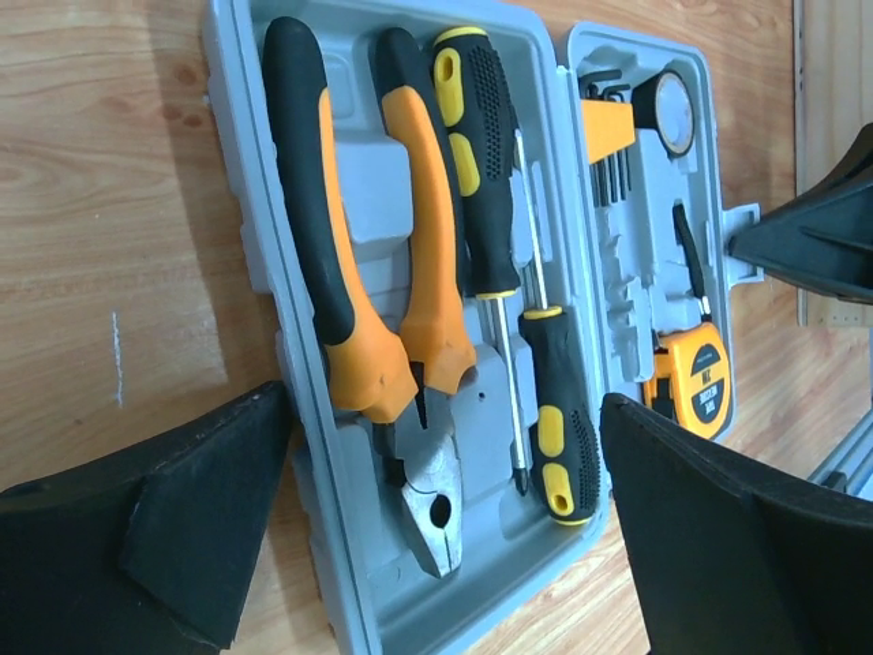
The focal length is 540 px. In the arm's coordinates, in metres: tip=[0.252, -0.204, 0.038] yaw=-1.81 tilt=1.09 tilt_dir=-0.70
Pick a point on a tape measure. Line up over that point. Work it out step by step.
Tape measure: at (689, 388)
Going straight down, the gripper lands at: (421, 396)
Offset right in the picture: about 0.159 m
Offset up in the picture: about -0.001 m
Picture right, in the arm's axes = (cos(yaw), sin(yaw)) = (cos(-1.81), sin(-1.81)) = (-0.237, -0.972)
Picture up, in the arm's axes = (-sin(yaw), cos(yaw)) = (0.972, -0.237)
Move = offset right * picture right + offset up * picture up = 0.159 * (-0.237, -0.972) + (-0.001) * (0.972, -0.237) = (-0.039, -0.154) m
New position = tip + move = (0.252, -0.204) + (-0.039, -0.154) = (0.213, -0.358) m
Distance to move = sqrt((-0.039)^2 + (-0.154)^2) = 0.159 m
Lined up before the move (within 0.02 m)? 0.159 >= 0.02, so no
